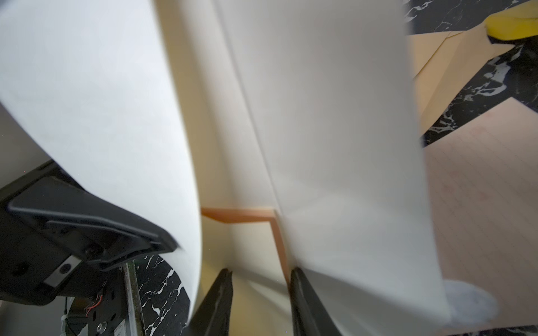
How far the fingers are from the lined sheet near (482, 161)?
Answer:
23.6 cm
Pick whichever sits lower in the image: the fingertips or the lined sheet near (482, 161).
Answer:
the fingertips
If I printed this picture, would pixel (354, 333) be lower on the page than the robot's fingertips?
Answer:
yes
